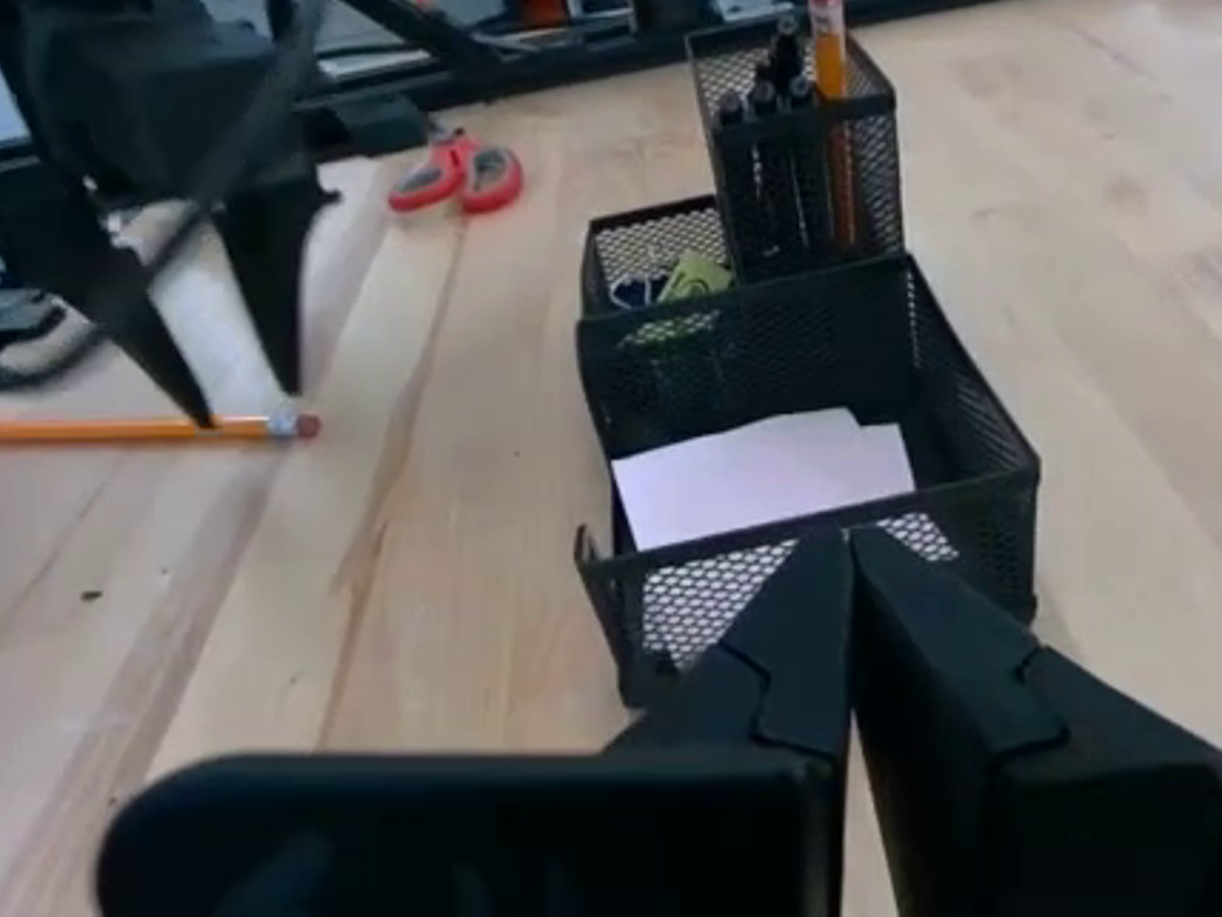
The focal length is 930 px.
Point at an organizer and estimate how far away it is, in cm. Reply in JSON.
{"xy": [835, 141], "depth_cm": 25.2}
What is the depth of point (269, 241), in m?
0.324
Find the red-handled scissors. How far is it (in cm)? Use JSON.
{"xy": [472, 169], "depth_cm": 51.3}
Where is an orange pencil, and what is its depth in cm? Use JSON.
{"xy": [286, 427], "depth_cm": 34.1}
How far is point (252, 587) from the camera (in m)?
0.281
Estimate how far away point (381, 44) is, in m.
0.763
